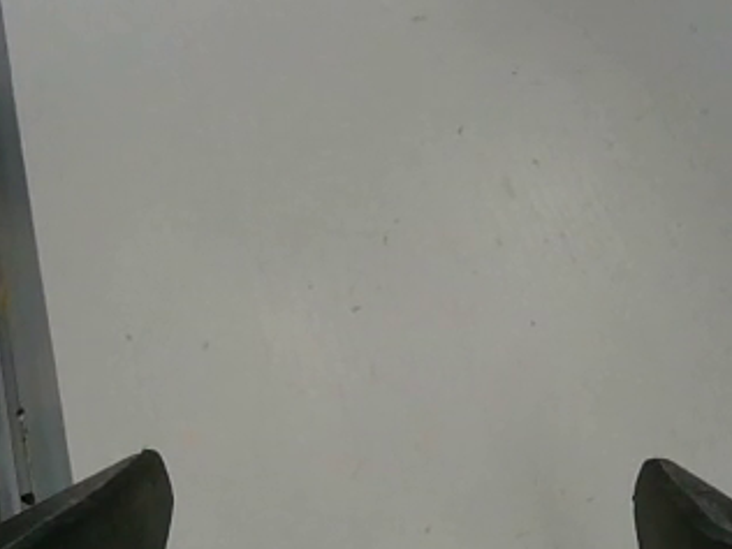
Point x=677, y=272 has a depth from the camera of 332 mm.
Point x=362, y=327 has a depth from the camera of 364 mm.
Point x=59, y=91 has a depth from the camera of 482 mm.
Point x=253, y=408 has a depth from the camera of 363 mm.
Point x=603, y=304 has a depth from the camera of 336 mm.
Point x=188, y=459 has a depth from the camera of 362 mm.
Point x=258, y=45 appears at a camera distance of 452 mm.
